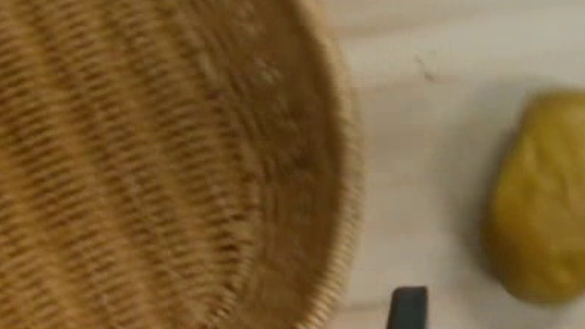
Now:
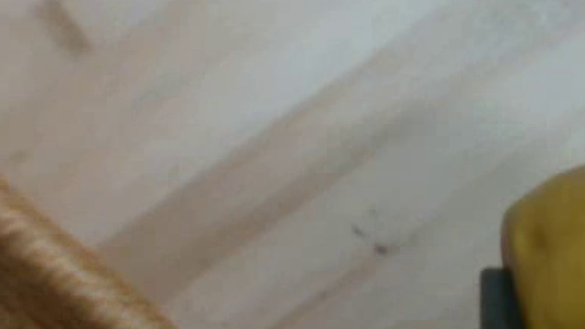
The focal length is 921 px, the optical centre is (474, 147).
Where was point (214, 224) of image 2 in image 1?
[339, 22]
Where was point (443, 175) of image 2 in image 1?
[484, 51]
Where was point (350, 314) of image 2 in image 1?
[396, 105]
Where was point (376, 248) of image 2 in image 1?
[426, 74]
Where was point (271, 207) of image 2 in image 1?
[376, 27]
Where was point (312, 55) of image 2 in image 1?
out of view
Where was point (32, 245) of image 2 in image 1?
out of view
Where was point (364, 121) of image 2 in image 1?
[451, 2]
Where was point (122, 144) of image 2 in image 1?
out of view
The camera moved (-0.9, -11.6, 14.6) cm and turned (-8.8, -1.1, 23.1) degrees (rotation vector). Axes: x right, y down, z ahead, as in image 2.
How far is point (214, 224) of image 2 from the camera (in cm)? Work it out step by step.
Match in image 1: (339, 22)
Lens distortion: small
With the camera's turn undone = (339, 22) rotated by (8.8, 1.1, -23.1) degrees = (285, -60)
Parallax in y = -60 - 224 = -284 px
Pixels from centre = -60 - 147 = -207 px
Depth = (focal length · move down - pixels from centre · move ahead) / parallax = (921 · (-11.6) - (-207) · 14.6) / (-284) = (-10683.6 - (-3022.2)) / (-284) = -7661.4 / (-284) = 27.0 cm
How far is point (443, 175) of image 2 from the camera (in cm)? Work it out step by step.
Match in image 1: (484, 51)
Lens distortion: small
With the camera's turn undone = (484, 51) rotated by (8.8, 1.1, -23.1) degrees = (433, -91)
Parallax in y = -91 - 175 = -266 px
Pixels from centre = -91 - 147 = -238 px
Depth = (focal length · move down - pixels from centre · move ahead) / parallax = (921 · (-11.6) - (-238) · 14.6) / (-266) = (-10683.6 - (-3474.8)) / (-266) = -7208.8 / (-266) = 27.1 cm
